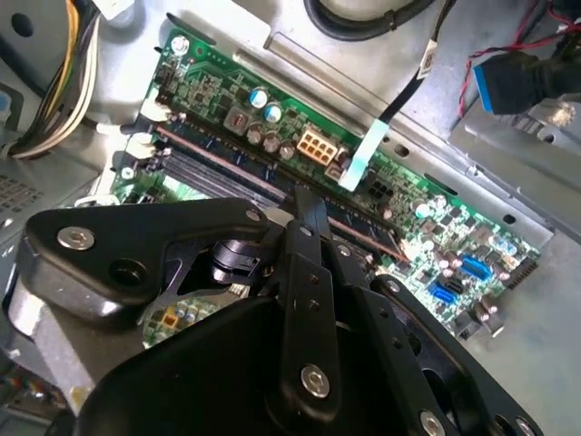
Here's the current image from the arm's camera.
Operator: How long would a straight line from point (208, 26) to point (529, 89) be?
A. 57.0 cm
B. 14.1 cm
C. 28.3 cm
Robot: B
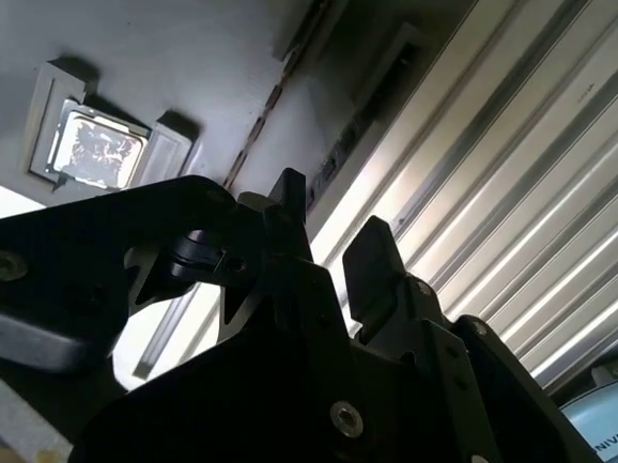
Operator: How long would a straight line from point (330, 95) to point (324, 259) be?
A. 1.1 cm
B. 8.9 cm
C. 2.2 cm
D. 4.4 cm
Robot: B
